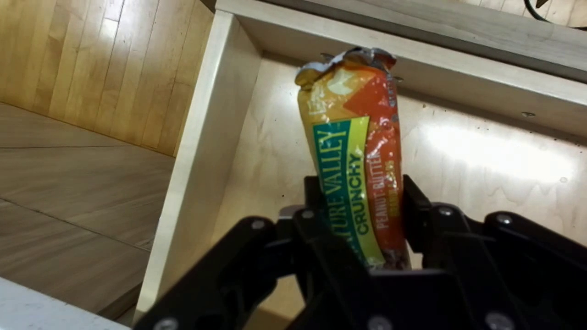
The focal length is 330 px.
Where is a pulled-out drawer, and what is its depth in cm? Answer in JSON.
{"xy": [213, 128], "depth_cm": 25.0}
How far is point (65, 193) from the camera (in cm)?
48.0
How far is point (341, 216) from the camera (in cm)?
15.1
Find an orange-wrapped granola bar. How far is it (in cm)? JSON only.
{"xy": [353, 160], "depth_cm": 14.5}
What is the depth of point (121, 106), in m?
1.09
